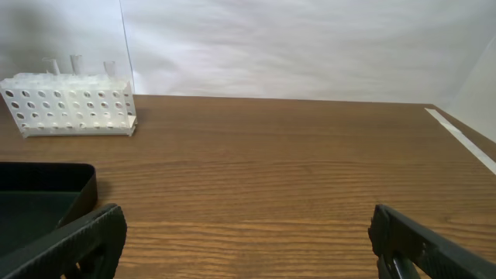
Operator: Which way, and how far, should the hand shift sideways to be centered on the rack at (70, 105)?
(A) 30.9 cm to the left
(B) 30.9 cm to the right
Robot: A
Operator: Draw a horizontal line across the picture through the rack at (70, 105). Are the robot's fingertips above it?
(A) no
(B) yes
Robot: A
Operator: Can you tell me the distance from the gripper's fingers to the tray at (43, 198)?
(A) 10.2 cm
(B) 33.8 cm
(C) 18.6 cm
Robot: B
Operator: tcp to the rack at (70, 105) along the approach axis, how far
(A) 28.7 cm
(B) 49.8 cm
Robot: A
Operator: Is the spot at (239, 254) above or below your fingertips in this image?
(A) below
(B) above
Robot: A
